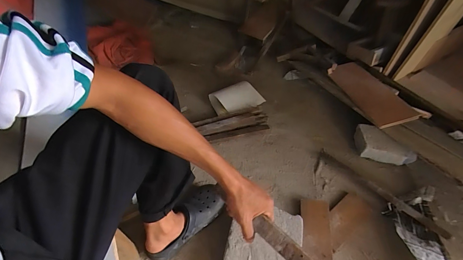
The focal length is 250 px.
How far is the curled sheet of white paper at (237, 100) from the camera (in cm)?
110.6
